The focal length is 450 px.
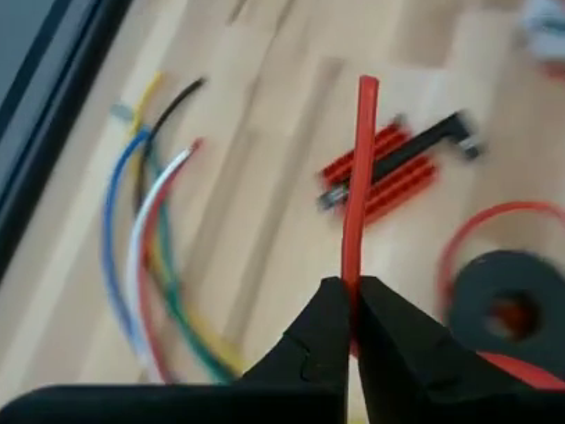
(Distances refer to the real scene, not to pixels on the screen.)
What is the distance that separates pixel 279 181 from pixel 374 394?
9.39 inches

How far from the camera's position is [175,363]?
0.291 m

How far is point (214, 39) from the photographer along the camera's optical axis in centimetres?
36.4

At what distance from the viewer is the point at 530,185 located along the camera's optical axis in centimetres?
26.8

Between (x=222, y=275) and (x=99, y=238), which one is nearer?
(x=222, y=275)

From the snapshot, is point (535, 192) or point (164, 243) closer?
point (535, 192)

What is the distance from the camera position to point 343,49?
33.1 centimetres

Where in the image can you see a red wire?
(357,178)

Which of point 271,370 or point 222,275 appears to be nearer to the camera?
point 271,370

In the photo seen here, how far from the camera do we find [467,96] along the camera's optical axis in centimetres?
29.6

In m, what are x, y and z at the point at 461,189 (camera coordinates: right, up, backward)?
(0.113, 0.014, -0.279)

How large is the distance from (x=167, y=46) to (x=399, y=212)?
233 millimetres

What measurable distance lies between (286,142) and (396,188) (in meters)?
0.088

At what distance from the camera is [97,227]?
0.339 meters

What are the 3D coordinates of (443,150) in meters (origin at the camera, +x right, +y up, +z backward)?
(0.105, 0.040, -0.289)

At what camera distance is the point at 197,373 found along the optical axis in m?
0.286

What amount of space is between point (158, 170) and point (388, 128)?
168mm

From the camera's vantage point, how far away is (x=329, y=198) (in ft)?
0.898
